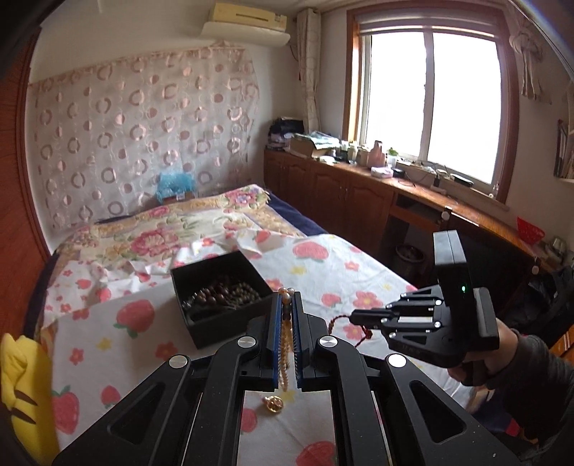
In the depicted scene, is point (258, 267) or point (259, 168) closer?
point (258, 267)

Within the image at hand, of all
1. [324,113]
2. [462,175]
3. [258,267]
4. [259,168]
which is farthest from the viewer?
[259,168]

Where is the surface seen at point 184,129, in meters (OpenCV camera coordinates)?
(-0.932, -1.048, 1.674)

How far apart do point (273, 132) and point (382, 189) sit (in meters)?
1.387

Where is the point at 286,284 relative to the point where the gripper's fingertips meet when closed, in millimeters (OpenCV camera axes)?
(0, 38, 267)

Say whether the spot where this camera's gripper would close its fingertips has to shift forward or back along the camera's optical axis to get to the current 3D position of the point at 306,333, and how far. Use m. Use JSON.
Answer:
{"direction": "back", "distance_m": 0.044}

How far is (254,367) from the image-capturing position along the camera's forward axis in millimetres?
74

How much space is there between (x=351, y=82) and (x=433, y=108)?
785 mm

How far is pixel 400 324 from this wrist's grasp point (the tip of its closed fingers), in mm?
151

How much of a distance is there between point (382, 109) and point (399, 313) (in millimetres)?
2027

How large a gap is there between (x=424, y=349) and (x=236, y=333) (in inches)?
9.46

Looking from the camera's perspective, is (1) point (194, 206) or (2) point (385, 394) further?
(1) point (194, 206)

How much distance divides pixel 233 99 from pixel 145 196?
4.095 feet

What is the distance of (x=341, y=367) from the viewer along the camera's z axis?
6.7 centimetres

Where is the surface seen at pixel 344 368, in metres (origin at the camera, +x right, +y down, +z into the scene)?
(0.020, 0.043, 0.066)

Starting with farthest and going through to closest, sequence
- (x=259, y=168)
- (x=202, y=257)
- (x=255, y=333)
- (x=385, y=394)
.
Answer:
(x=259, y=168) > (x=202, y=257) > (x=255, y=333) > (x=385, y=394)

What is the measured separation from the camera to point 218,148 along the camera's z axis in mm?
1931

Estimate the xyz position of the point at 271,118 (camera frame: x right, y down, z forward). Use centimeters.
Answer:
(-16.7, -134.4, 209.4)

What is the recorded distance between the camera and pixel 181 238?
40.14 inches

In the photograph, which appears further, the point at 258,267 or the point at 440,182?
the point at 440,182

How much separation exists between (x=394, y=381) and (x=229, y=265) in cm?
34.9

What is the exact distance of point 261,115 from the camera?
6.619 feet

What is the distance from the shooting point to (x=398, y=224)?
1.467 metres

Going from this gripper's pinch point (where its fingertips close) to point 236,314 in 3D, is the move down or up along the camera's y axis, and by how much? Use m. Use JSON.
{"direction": "down", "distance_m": 0.056}

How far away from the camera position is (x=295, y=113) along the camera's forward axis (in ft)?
7.051

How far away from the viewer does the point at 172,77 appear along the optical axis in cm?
133.0

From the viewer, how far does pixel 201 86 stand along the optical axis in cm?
152.5
